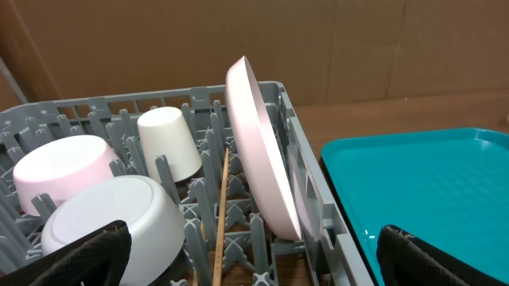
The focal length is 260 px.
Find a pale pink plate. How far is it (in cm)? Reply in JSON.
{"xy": [253, 133], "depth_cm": 17.6}
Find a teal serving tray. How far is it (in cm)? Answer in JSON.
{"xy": [421, 181], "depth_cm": 35.2}
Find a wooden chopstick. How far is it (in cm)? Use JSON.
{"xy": [219, 243], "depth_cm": 25.6}
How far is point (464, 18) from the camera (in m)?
0.53
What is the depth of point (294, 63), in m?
0.56
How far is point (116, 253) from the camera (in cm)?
8.6
